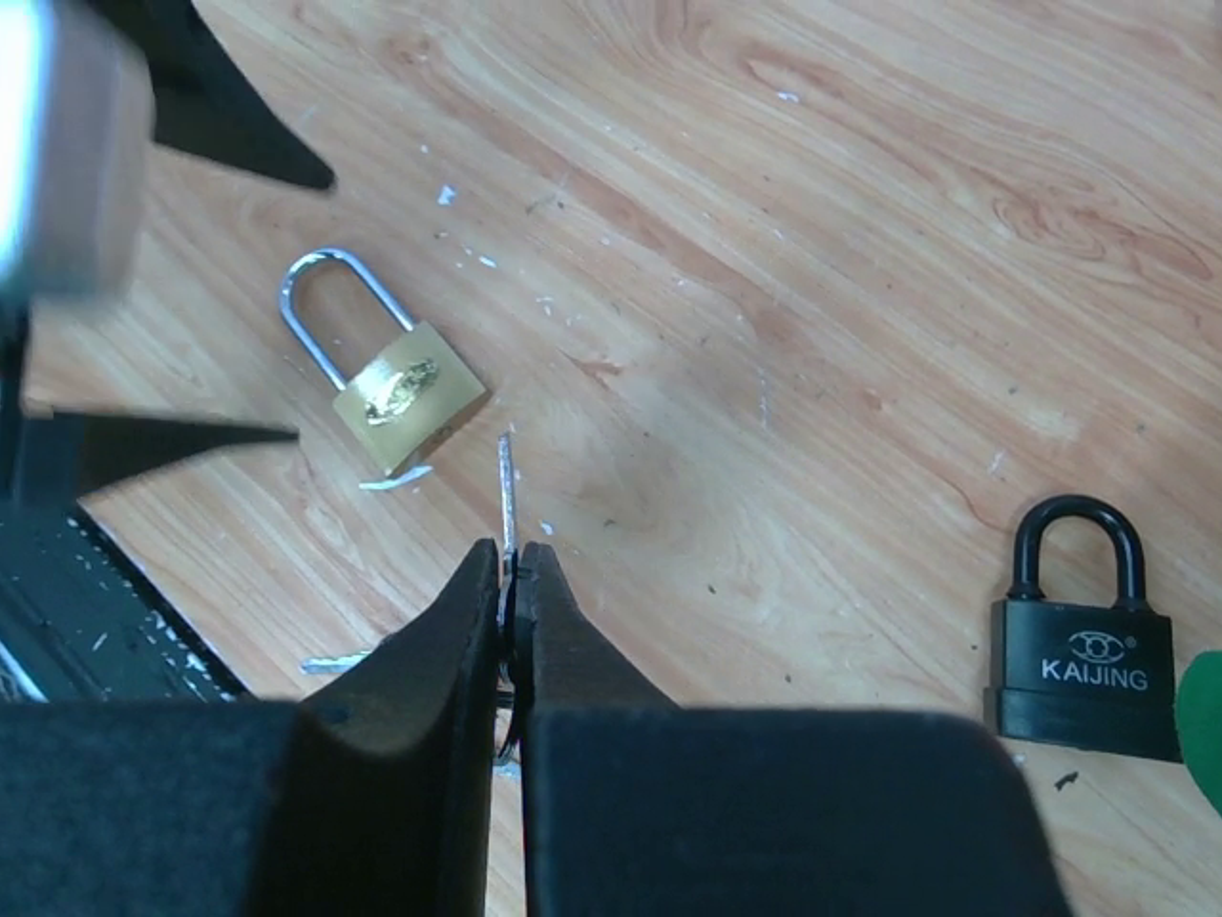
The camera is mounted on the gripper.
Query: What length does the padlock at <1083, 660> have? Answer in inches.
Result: 3.4 inches.
